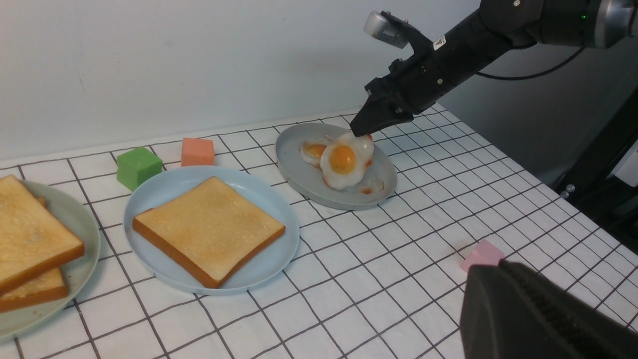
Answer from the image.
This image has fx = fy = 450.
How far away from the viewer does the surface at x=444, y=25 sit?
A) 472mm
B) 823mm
B
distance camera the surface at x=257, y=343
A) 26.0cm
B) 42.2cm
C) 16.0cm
B
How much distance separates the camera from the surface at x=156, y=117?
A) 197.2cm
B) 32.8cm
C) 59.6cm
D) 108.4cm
C
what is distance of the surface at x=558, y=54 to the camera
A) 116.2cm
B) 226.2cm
A
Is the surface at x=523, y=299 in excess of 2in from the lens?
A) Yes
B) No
A
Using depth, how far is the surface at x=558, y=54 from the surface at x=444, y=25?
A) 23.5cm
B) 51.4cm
B
